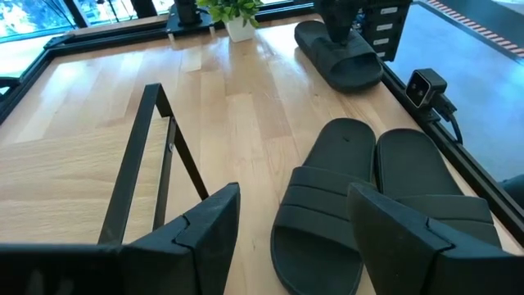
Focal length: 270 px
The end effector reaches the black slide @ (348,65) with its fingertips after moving 14.0 cm right, 3.4 cm up and 40.5 cm forward.
